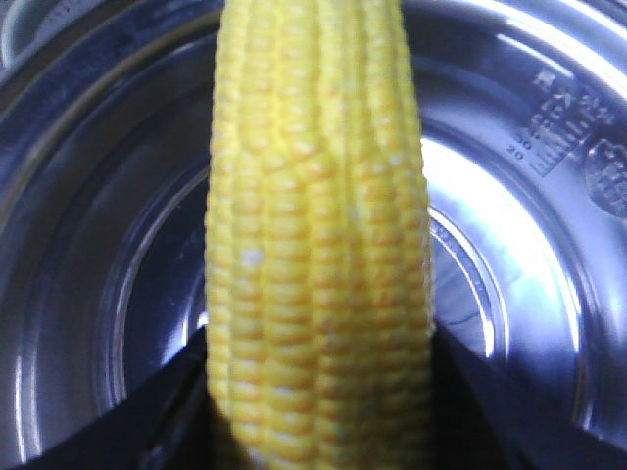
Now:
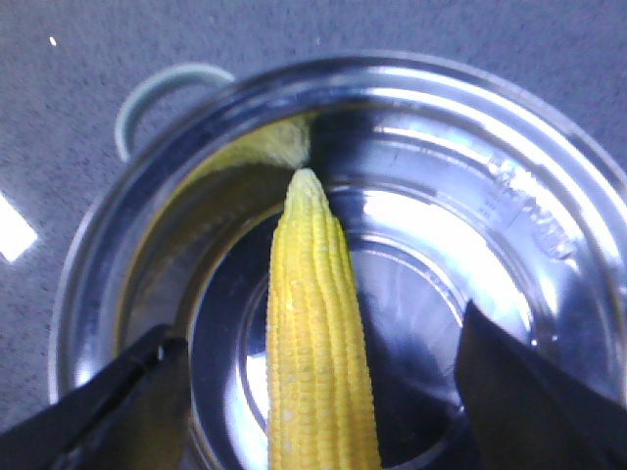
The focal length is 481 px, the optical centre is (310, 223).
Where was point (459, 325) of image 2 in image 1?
[472, 299]
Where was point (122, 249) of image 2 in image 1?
[5, 206]
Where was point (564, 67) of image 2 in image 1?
out of view
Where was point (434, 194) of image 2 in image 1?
[448, 132]
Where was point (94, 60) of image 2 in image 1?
out of view
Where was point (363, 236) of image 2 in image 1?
hidden
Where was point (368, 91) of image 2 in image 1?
out of view
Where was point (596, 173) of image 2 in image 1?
out of view
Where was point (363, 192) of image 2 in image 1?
hidden
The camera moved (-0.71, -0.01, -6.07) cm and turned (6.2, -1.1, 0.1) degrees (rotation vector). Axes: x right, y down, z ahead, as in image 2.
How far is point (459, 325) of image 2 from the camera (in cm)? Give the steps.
In image 1: (472, 299)
Lens distortion: small
With the camera's turn undone = (472, 299) rotated by (-6.2, 1.1, -0.1) degrees = (486, 354)
Shift in y = 354 - 325 = 29 px
Pixels from centre = 354 - 223 = 131 px
Depth = (focal length * move down - pixels from centre * move ahead) / shift = (481 * (-0.01) - 131 * (-6.07)) / 29 = (-4.81 - (-795.17)) / 29 = 790.36 / 29 = 27.3 cm
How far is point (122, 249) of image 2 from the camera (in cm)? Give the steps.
In image 1: (5, 206)
Lens distortion: small
With the camera's turn undone = (5, 206) rotated by (-6.2, 1.1, -0.1) degrees = (17, 259)
Shift in x = 17 - 122 = -105 px
Pixels from centre = 17 - 310 = -293 px
Depth = (focal length * move right - pixels from centre * move ahead) / shift = (481 * (-0.71) - (-293) * (-6.07)) / (-105) = (-341.51 - 1778.51) / (-105) = -2120.02 / (-105) = 20.2 cm
